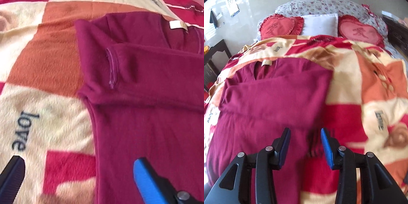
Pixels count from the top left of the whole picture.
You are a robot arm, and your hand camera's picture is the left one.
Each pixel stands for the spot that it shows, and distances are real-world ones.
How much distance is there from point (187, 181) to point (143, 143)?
0.082 meters

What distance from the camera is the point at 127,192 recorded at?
0.179 meters

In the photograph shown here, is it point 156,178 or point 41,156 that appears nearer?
point 156,178

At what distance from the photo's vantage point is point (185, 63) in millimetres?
299

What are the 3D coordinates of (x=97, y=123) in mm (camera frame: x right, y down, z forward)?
(-5, 26, 222)

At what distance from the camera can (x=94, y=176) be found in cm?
19.4

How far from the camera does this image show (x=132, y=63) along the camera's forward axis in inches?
10.09

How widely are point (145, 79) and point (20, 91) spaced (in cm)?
17.9

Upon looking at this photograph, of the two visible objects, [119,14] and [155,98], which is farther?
[119,14]

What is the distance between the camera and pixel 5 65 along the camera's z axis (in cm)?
24.1

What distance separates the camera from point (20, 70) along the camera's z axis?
0.237 metres

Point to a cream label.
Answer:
[178,25]

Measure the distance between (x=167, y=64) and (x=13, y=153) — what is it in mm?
270

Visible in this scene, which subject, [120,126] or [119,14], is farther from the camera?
[119,14]

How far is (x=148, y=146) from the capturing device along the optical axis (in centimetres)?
21.8

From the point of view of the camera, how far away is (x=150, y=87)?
9.95 inches

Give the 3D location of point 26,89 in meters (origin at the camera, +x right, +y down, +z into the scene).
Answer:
(-0.102, -0.017, 0.227)

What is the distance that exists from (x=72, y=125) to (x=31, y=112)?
5.6 centimetres
